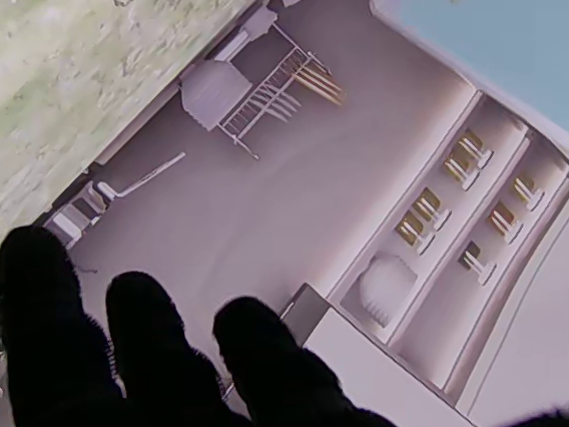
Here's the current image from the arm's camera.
deeper object, the surface at 527,380 vs the surface at 201,196: The surface at 527,380
the surface at 205,101 vs the surface at 426,84 farther: The surface at 426,84
the surface at 258,90 z-depth: 817 mm
